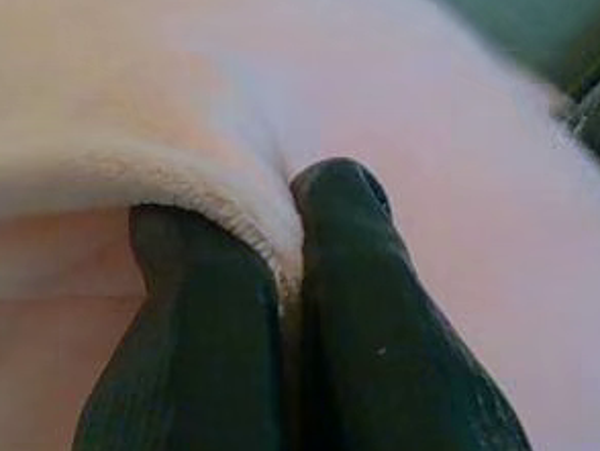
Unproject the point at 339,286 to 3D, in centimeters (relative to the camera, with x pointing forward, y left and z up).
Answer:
(7.4, -0.3, -0.5)

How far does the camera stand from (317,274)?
0.253 feet

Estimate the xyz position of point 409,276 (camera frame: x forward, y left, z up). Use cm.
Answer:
(7.6, -0.9, -0.4)

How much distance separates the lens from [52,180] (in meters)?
0.09

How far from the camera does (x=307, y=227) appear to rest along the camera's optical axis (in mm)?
84

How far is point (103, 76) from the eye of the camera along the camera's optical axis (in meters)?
0.10

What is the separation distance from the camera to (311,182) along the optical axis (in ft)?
0.29

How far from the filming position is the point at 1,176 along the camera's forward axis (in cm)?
9.6

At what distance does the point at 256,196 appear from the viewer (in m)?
0.08

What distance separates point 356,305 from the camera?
0.07 metres

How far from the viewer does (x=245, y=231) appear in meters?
0.08

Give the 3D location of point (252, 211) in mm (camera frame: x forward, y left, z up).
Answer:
(81, 5, 1)
